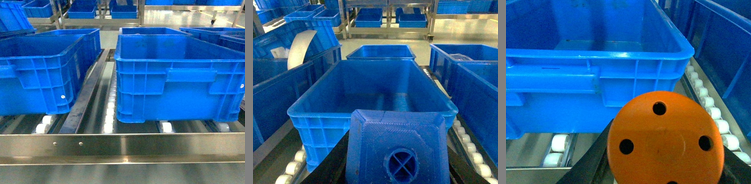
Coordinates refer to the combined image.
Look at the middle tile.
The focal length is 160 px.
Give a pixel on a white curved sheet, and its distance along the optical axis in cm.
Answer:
(299, 48), 62.2 cm

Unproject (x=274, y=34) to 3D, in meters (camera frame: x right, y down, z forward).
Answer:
(-0.457, -0.272, 0.675)

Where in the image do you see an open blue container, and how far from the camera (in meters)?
(318, 115), 0.269 meters

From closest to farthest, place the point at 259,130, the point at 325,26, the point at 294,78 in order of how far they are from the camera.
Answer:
the point at 259,130
the point at 294,78
the point at 325,26

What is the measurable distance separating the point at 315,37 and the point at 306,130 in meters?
0.608

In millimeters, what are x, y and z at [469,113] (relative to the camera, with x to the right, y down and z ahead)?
(294, 55, 494)

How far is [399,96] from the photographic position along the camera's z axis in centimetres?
68.1

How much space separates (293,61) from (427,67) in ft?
2.726

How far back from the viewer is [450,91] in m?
0.678

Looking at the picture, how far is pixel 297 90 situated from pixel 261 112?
0.564 ft

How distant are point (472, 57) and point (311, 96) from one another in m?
1.059

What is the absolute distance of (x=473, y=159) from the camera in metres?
0.395

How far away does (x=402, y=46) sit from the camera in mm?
1042

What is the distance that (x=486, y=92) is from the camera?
1.339 feet

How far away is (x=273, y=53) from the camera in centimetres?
72.3

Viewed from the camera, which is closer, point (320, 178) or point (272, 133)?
point (320, 178)

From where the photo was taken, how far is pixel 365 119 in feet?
0.205

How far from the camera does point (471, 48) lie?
3.296 ft

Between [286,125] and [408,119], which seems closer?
[408,119]
